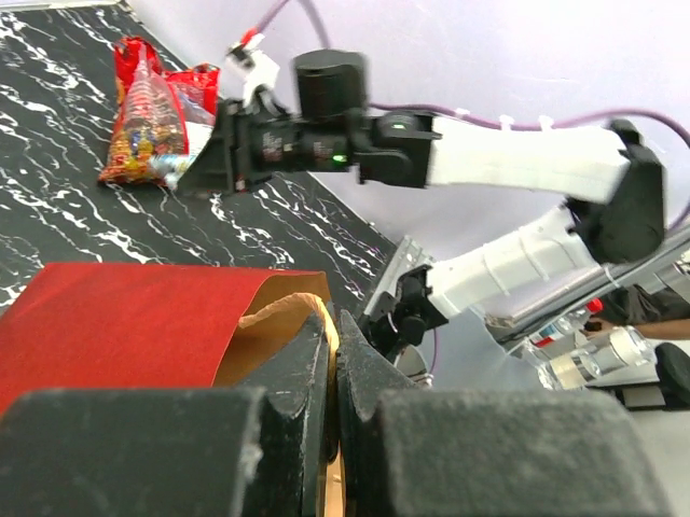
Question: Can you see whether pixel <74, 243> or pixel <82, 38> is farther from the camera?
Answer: pixel <82, 38>

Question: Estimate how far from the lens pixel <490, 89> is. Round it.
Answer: 27 inches

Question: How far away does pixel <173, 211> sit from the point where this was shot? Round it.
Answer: 23 inches

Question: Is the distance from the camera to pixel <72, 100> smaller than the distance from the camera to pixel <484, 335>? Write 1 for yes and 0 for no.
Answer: 1

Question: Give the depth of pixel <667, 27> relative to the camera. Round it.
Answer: 22 inches

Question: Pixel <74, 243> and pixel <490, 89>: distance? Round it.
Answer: 25 inches

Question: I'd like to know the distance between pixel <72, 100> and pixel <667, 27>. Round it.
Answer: 32 inches

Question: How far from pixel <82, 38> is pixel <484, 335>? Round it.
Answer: 35 inches

